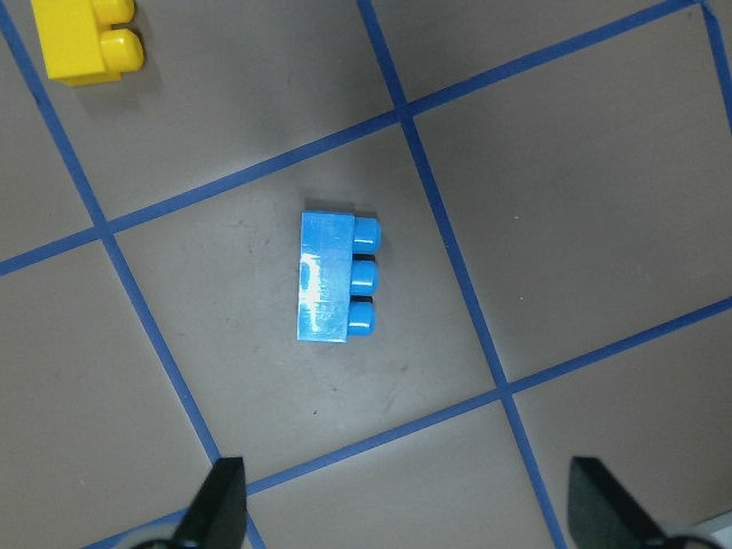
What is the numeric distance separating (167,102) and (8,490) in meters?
0.34

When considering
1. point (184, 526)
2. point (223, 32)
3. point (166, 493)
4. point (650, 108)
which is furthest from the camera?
point (166, 493)

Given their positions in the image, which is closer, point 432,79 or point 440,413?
point 432,79

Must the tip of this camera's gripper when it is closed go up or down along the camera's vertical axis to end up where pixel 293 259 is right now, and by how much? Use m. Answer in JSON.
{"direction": "up", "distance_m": 0.071}

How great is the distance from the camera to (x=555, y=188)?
411mm

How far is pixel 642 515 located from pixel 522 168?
32.7cm

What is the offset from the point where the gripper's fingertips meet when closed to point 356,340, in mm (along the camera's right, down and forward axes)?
(-23, -7, 264)

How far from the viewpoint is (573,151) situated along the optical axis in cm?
40.6

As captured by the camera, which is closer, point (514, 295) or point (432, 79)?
point (432, 79)

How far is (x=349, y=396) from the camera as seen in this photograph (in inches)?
17.03

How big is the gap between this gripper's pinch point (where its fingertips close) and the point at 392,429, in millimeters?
288

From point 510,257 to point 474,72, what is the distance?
0.14 meters

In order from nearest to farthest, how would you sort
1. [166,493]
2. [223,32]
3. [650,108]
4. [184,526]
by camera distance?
[184,526]
[223,32]
[650,108]
[166,493]

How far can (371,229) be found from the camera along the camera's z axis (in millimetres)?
382

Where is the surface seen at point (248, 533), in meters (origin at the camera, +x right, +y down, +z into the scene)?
(-0.102, 0.218, 0.450)

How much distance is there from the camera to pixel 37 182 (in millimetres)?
388

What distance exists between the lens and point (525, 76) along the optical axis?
0.39 m

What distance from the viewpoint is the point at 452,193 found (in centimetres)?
40.7

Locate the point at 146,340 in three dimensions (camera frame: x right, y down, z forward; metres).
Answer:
(-0.173, 0.050, 0.414)

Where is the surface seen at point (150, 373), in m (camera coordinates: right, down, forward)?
(-0.173, 0.076, 0.419)

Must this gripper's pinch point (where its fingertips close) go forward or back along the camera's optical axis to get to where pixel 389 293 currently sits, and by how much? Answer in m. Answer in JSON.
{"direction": "forward", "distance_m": 0.259}

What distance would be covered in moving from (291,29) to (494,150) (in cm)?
17.3

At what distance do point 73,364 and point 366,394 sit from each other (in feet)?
0.76

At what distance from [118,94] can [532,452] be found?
1.411 ft

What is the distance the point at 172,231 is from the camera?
0.40 m

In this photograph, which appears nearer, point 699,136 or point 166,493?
point 699,136

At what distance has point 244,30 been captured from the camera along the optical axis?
1.238 feet
